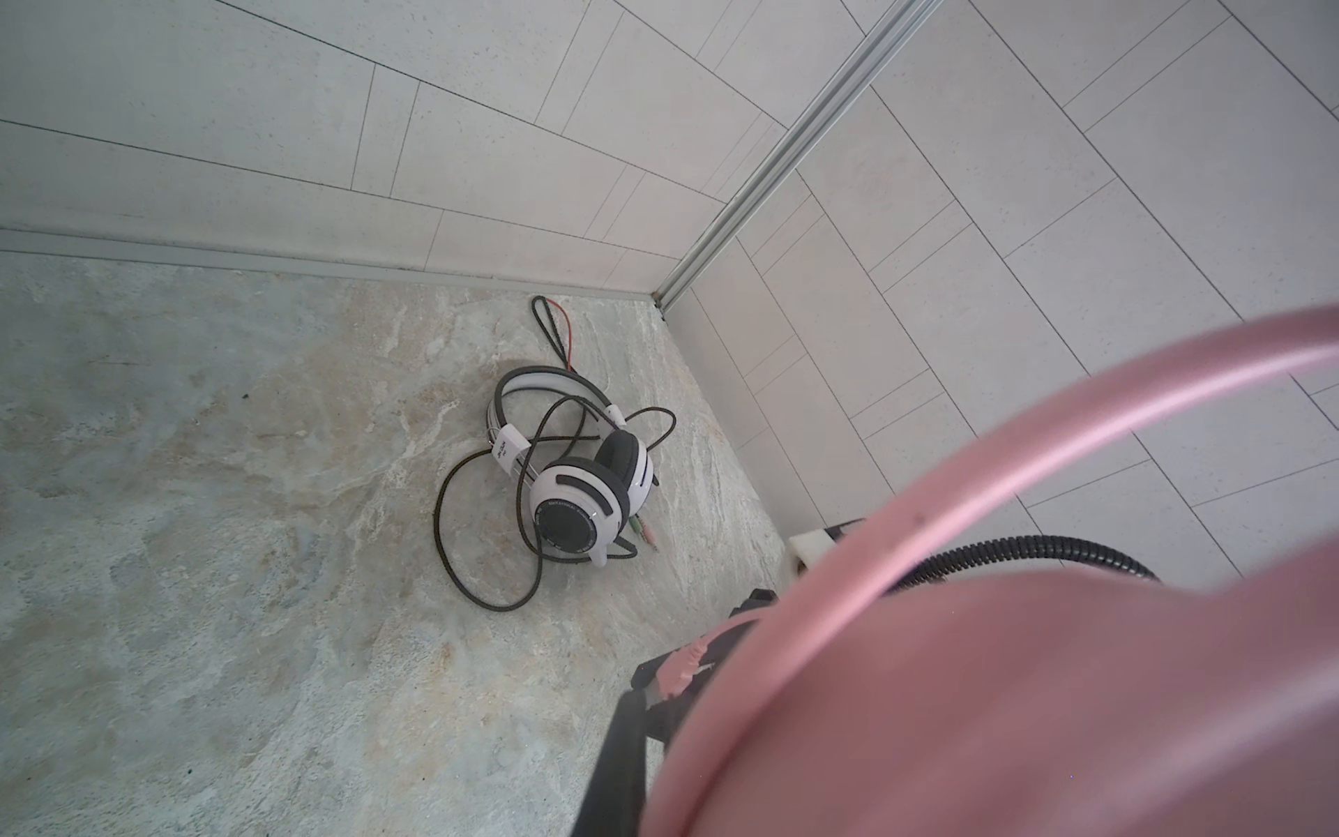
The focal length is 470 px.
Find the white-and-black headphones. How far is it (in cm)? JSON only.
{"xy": [588, 495], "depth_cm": 45.4}
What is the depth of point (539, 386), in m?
0.600
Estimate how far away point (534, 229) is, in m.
0.640
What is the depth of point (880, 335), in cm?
70.0
